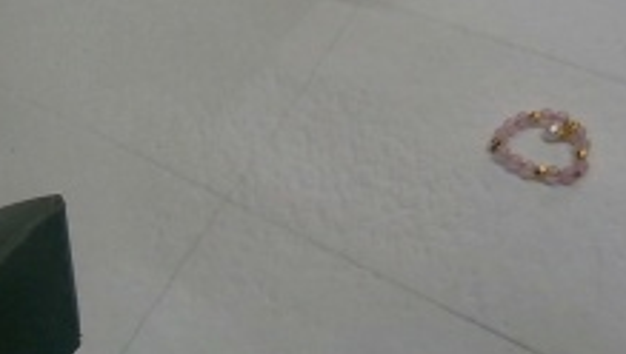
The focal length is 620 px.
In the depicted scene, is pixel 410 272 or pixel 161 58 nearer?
pixel 410 272

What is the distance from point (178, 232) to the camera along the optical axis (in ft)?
0.646

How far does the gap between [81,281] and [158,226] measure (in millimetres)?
29

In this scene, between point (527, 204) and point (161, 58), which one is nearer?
point (527, 204)

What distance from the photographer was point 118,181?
20.9 cm

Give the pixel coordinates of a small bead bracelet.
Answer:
[541,147]

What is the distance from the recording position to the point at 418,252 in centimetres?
18.1

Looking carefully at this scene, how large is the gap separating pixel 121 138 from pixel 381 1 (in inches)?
4.15

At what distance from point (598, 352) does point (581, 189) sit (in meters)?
0.048

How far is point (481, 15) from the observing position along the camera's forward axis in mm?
218

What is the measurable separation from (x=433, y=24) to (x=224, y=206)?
97mm

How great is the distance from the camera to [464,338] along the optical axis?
168mm

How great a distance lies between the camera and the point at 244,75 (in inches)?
8.72

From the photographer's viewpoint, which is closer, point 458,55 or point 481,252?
point 481,252

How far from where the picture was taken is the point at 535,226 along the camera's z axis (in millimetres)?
179

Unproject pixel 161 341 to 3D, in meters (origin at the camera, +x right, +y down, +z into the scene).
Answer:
(-0.044, 0.048, 0.181)

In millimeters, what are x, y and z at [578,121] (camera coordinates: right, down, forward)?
(83, -17, 193)

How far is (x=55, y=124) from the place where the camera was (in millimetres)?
225
